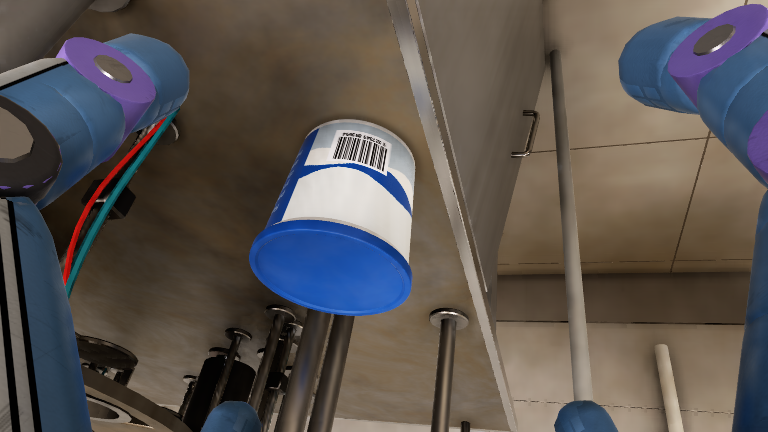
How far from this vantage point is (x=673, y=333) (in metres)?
1.734

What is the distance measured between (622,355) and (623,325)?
0.370 ft

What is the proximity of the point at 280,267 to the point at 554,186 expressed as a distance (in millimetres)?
1346

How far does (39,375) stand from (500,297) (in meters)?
2.010

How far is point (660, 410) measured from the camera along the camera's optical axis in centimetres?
160.2

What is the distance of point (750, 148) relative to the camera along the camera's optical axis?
0.078 metres

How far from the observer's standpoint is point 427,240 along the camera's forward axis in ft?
1.830

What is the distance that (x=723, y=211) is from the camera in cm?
156.6

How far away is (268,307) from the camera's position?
0.748 m

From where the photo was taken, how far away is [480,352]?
0.773 metres

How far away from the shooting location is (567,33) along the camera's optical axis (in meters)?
1.178

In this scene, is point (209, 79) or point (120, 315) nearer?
point (209, 79)

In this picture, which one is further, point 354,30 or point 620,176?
point 620,176

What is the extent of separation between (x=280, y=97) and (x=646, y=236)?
5.330 ft

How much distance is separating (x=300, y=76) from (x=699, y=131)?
1302 mm

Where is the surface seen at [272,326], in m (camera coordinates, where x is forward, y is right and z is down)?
(0.743, -0.163, 0.161)

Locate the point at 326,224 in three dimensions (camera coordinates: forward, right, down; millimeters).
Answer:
(350, -40, 6)

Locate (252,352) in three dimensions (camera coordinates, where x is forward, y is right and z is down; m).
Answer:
(0.924, -0.238, 0.248)

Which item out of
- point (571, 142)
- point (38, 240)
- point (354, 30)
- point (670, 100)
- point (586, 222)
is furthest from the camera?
point (586, 222)

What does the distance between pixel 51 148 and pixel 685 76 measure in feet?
0.388

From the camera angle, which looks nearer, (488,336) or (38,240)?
(38,240)

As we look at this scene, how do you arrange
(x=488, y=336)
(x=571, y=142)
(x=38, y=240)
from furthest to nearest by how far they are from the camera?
(x=571, y=142) > (x=488, y=336) > (x=38, y=240)

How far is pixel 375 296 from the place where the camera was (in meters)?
0.414
